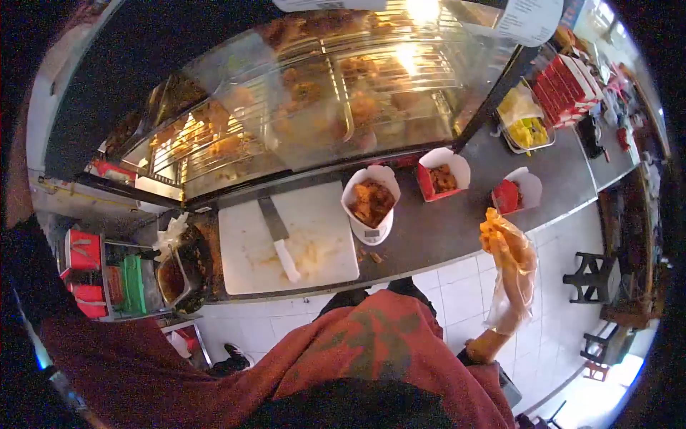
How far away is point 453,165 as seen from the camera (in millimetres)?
507

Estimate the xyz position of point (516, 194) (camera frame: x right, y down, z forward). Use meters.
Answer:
(0.491, -0.050, 0.476)

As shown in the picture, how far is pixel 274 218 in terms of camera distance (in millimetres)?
656

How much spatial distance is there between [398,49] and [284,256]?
0.68 m

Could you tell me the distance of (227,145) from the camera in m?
0.49

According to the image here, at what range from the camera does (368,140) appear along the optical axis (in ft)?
1.76

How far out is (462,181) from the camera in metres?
0.50

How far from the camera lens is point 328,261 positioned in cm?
59.8

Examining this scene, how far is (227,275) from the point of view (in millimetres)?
637

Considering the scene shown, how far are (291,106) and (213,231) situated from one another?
496 millimetres

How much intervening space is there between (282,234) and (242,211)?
0.17 meters

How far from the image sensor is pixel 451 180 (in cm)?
53.4

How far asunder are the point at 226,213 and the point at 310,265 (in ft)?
1.15

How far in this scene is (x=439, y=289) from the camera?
4.073 ft

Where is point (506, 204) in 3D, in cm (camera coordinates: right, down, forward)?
(47.9, -2.1, 50.7)

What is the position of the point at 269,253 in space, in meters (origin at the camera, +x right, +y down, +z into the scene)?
(-0.221, 0.126, 0.627)
